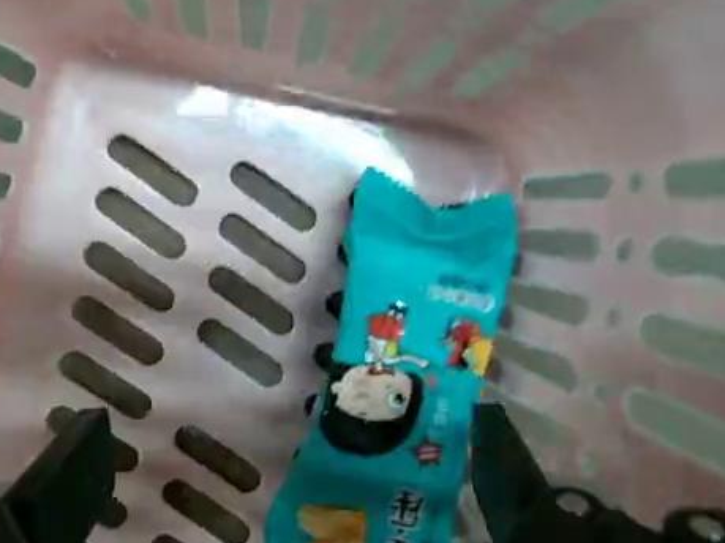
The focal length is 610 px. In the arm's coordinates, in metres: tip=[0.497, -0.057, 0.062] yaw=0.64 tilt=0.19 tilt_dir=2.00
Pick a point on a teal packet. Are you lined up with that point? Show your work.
Teal packet: pixel (365, 501)
Spot straight below the gripper: (300, 369)
Gap right in the image ≈ 0.019 m
Gap up in the image ≈ -0.032 m
Image right, in the arm's axes = (cos(yaw), sin(yaw)) = (cos(0.64), sin(0.64)) = (0.802, 0.597)
Image up, in the arm's axes = (-sin(yaw), cos(yaw)) = (-0.597, 0.802)
Move = gap right × image right + gap up × image up = 0.019 × (0.802, 0.597) + (-0.032) × (-0.597, 0.802) = (0.034, -0.014) m
Goal = tip + move = (0.497, -0.057) + (0.034, -0.014) = (0.531, -0.071) m
Length of the move = √(0.034² + (-0.014)²) = 0.037 m
Lined up (within 0.02 m)? 0.037 ≥ 0.02, so no
